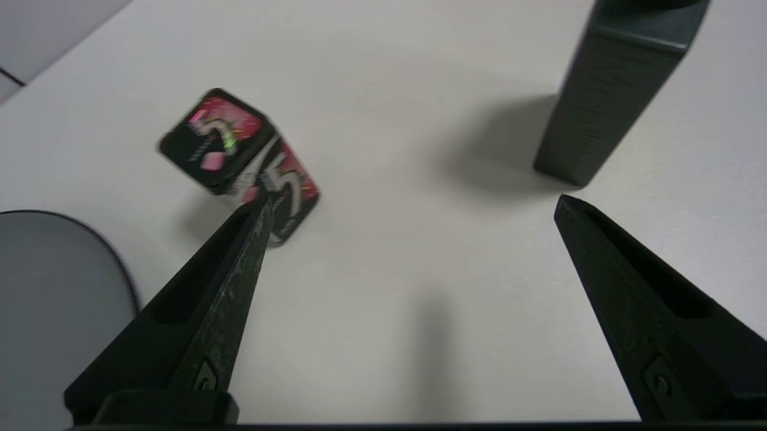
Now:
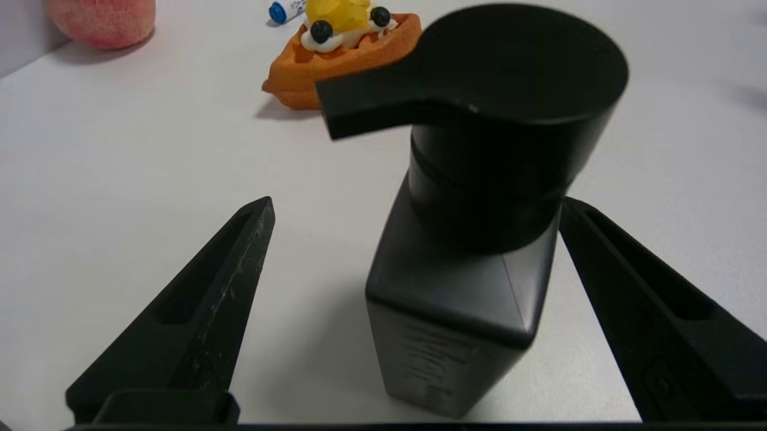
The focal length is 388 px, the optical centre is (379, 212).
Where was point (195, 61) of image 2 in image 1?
out of view
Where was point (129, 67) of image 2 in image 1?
out of view
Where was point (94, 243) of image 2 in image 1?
[310, 66]
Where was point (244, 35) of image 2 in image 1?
out of view
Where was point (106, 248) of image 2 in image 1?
[319, 69]
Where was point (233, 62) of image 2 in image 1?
out of view
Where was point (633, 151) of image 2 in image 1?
out of view
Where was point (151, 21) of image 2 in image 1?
out of view
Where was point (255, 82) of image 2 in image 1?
out of view
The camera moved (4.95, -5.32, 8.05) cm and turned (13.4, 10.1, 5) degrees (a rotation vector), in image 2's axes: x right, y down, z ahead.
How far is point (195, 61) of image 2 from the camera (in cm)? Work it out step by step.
In image 1: out of view, so can't triangulate
Depth by eye ≈ 32.5 cm
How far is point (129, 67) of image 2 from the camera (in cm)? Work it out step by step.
In image 1: out of view, so can't triangulate
Depth by eye ≈ 32.5 cm
